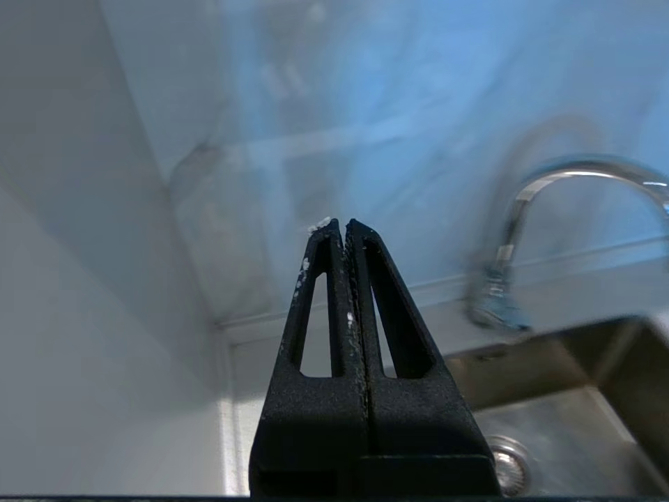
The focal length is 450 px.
Can you tell if the spot at (166, 286) is closer to the camera than the spot at (448, 348)?
A: No
B: Yes
-> B: Yes
Which has the larger depth value, the spot at (180, 184) or the spot at (144, 251)?
A: the spot at (144, 251)
B: the spot at (180, 184)
-> B: the spot at (180, 184)
Seen from the camera, which is farther off, the spot at (264, 172) or the spot at (438, 243)?
A: the spot at (438, 243)
B: the spot at (264, 172)
-> A: the spot at (438, 243)
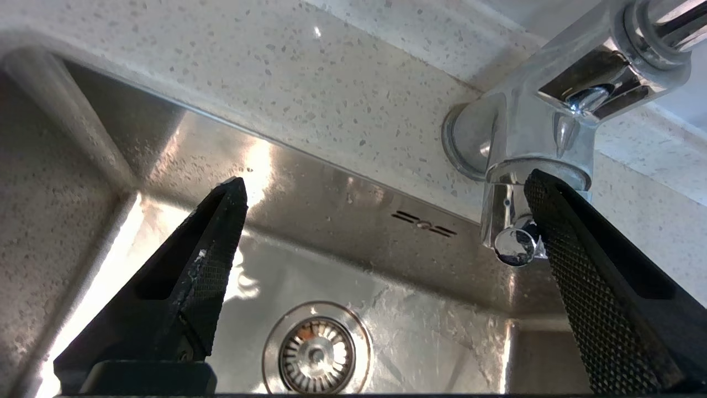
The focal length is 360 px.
Can you tell if the spot at (294, 41) is closer to the camera than the spot at (639, 361)?
A: No
B: Yes
-> A: No
Which has the larger depth value, the spot at (504, 35) or the spot at (112, 192)?
A: the spot at (504, 35)
B: the spot at (112, 192)
-> B: the spot at (112, 192)
Seen from the camera, which is farther off, the spot at (687, 205) or the spot at (683, 356)?
A: the spot at (687, 205)
B: the spot at (683, 356)
-> A: the spot at (687, 205)
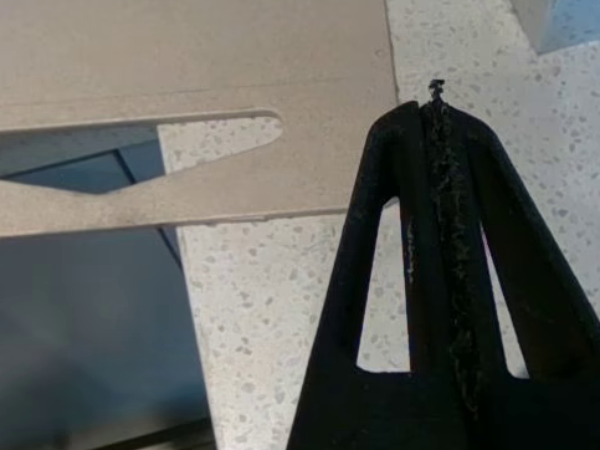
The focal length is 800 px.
Can you tell if the spot at (27, 30) is closer to the camera than the spot at (224, 287)?
A: Yes
B: No
-> B: No
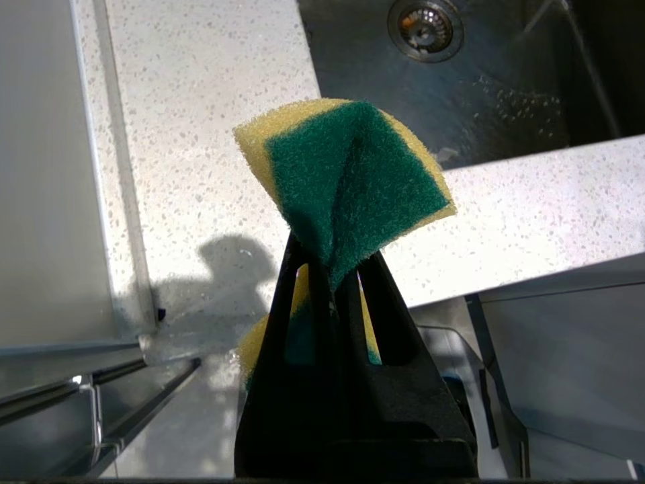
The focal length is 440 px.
Can you tell if the spot at (401, 39) is closer to the camera than the spot at (515, 361)?
A: Yes
B: No
-> A: Yes
